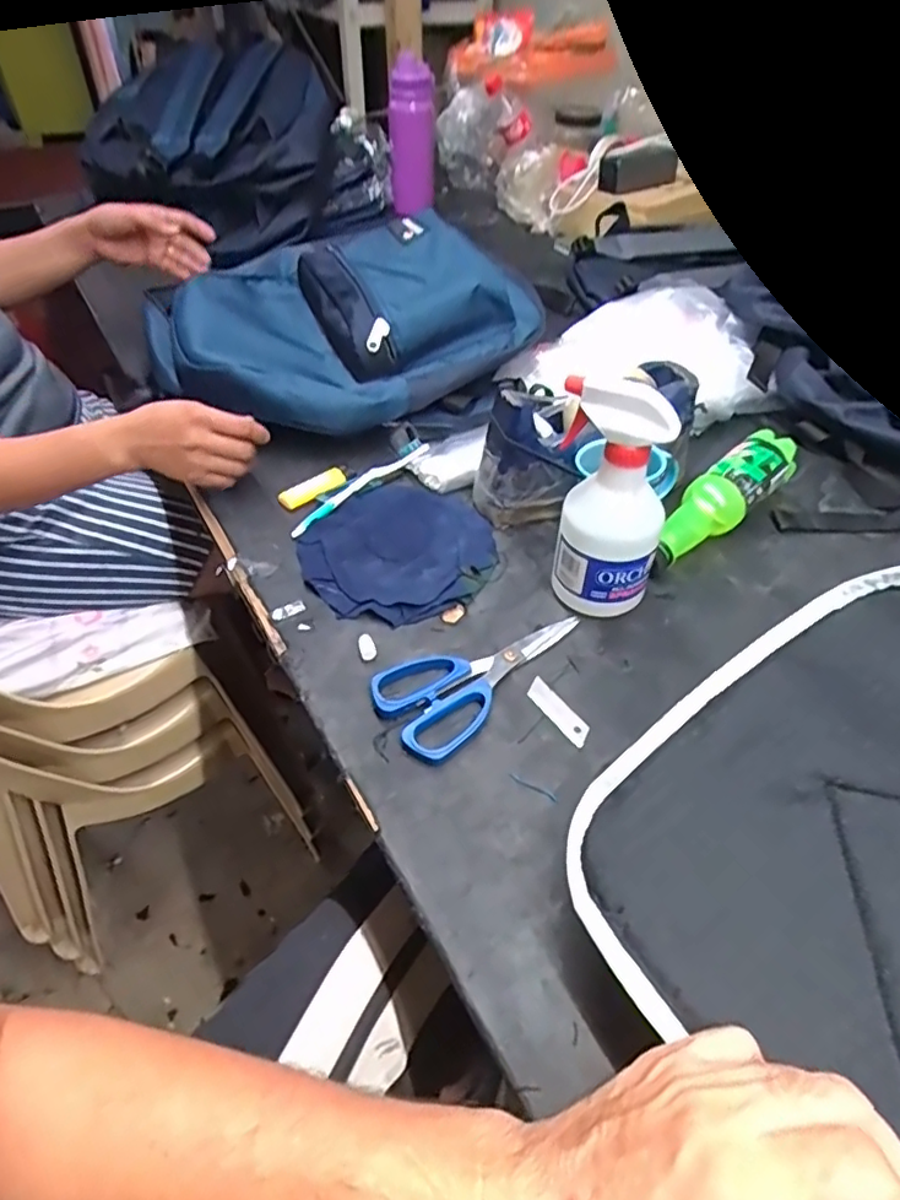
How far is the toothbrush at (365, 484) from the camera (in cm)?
67.1
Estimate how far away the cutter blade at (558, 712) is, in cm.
50.1
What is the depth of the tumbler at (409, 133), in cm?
114.8
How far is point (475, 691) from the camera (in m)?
0.511
